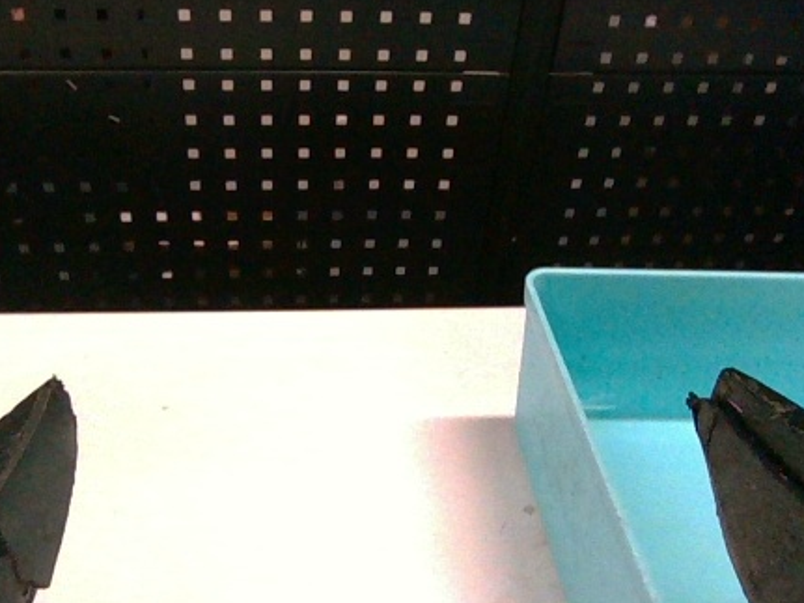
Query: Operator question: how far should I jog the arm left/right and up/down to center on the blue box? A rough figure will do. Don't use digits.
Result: ten centimetres right, fifteen centimetres down
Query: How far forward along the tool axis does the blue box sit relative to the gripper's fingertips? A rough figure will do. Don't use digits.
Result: fifteen centimetres
